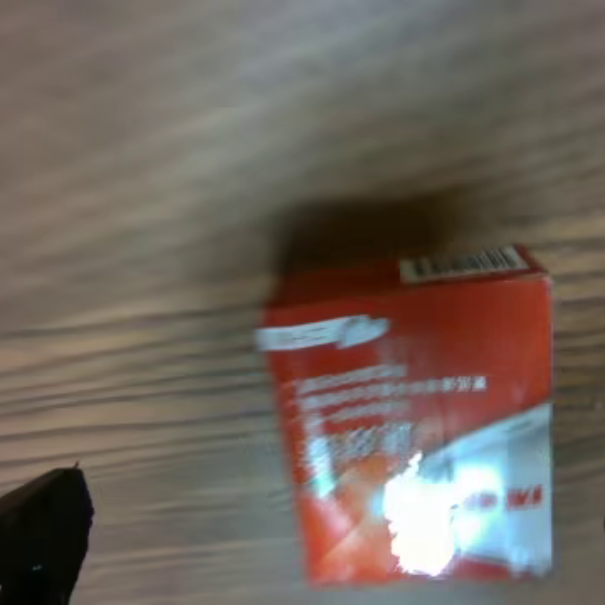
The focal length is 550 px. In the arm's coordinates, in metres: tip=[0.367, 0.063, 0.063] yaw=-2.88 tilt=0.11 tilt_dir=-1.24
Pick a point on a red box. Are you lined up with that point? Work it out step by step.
Red box: pixel (404, 341)
Going straight down, the gripper lands at: (343, 391)
Error right in the picture ~ 0.015 m
Error up in the picture ~ 0.014 m
Picture right, in the arm's axes = (cos(yaw), sin(yaw)) = (cos(-2.88), sin(-2.88)) = (-0.966, -0.259)
Picture up, in the arm's axes = (-sin(yaw), cos(yaw)) = (0.259, -0.966)
Move = error right * picture right + error up * picture up = 0.015 * (-0.966, -0.259) + 0.014 * (0.259, -0.966) = (-0.011, -0.017) m
Target = tip + move = (0.367, 0.063) + (-0.011, -0.017) = (0.356, 0.046) m
Length of the move = sqrt((-0.011)**2 + (-0.017)**2) = 0.02025 m
Lined up (within 0.02 m)? 0.02025 >= 0.02, so no
